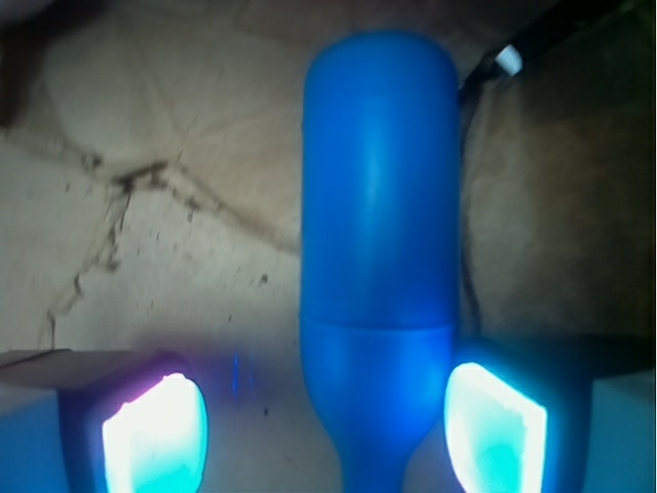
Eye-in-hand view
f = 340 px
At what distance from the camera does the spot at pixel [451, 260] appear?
3.0 inches.
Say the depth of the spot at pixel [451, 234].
3.0 inches.
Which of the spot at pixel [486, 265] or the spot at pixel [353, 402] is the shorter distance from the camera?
The spot at pixel [353, 402].
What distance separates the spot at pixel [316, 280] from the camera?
3.0 inches.
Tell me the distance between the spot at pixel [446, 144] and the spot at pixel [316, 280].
1.7 inches.
